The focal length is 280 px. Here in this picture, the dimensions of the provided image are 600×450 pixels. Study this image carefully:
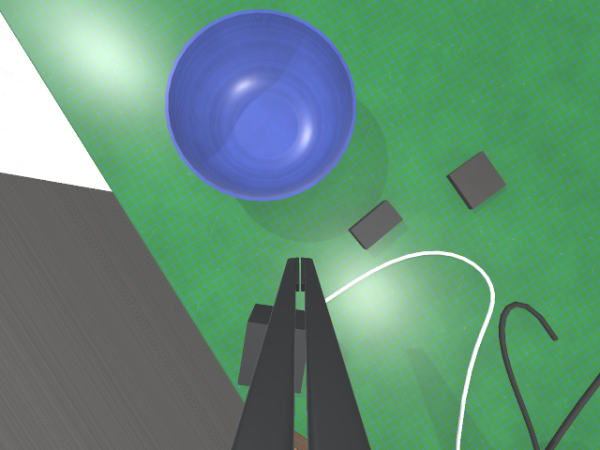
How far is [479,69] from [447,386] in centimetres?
36.2

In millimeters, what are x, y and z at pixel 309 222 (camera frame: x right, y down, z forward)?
(11, -3, 316)

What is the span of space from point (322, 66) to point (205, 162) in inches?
5.91

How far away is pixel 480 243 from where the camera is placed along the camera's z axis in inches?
12.69

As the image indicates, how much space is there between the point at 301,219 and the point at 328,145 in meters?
0.085

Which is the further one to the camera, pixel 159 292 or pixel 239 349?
pixel 159 292

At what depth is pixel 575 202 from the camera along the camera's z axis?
325mm

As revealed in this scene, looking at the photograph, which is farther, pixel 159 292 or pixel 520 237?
pixel 159 292

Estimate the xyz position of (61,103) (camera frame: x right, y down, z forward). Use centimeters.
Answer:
(-25.9, -13.2, 30.7)

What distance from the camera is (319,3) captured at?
1.032 ft

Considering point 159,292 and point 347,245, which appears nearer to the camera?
point 347,245

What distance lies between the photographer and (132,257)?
908 millimetres

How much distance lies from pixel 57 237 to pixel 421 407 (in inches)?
32.11

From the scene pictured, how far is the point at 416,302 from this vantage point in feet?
1.052

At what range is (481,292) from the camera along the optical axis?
1.059 feet

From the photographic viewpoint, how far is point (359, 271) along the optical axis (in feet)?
1.045

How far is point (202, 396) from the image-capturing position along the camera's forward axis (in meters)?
0.841
